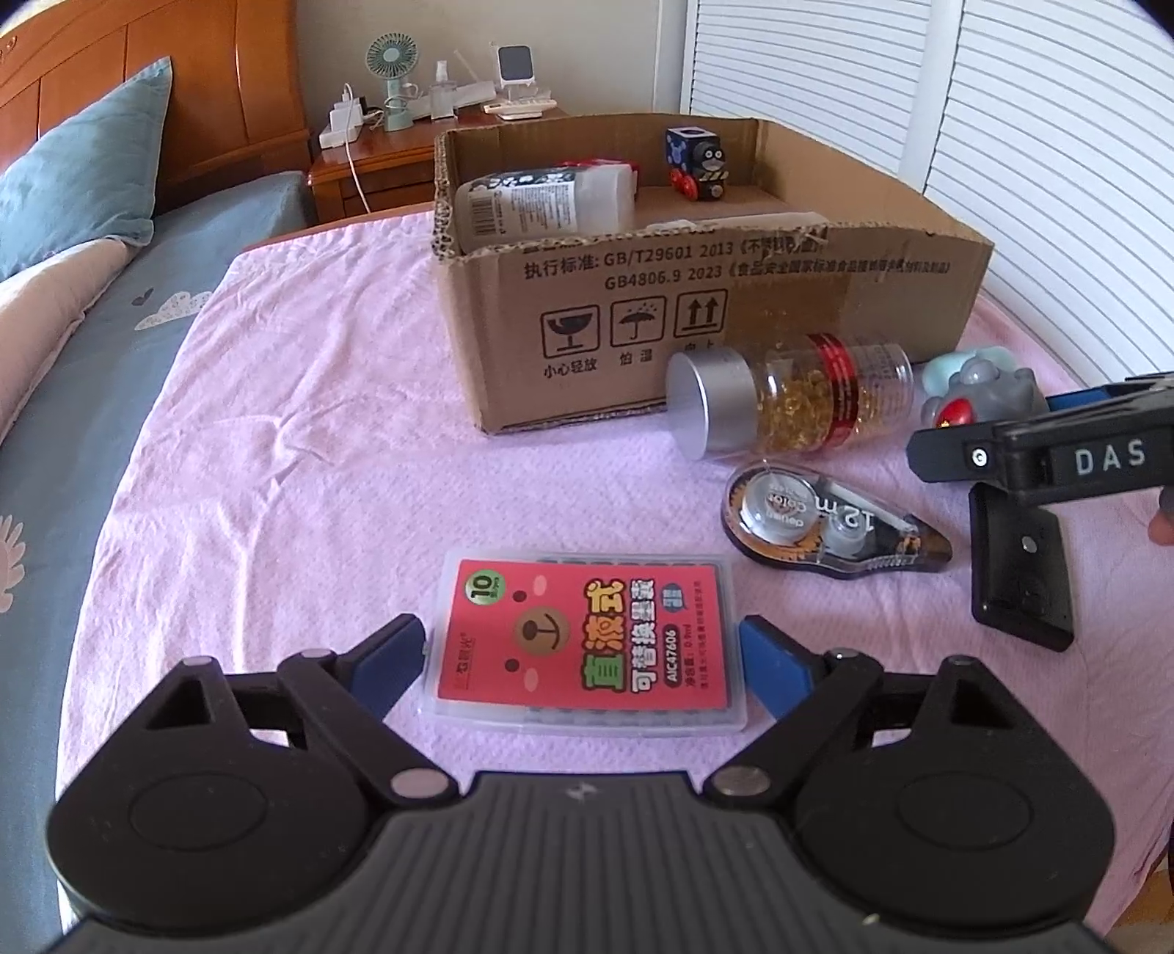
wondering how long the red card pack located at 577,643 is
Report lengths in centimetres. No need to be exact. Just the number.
8
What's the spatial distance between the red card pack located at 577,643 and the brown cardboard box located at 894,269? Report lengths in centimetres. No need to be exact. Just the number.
19
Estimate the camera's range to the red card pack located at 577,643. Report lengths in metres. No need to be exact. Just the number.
0.14
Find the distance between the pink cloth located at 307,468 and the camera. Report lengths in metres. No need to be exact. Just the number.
0.20
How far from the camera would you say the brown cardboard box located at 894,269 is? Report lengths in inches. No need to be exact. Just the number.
7
